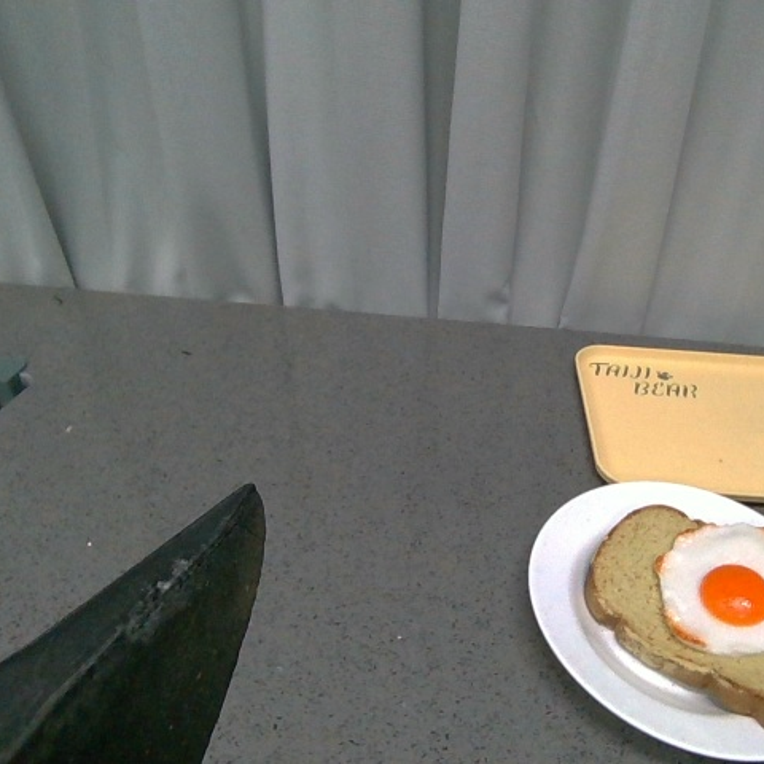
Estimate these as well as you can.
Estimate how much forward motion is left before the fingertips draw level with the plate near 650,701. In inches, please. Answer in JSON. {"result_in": 5.4}
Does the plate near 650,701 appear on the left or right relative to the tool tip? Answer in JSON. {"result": "right"}
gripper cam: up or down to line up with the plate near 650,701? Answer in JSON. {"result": "down"}
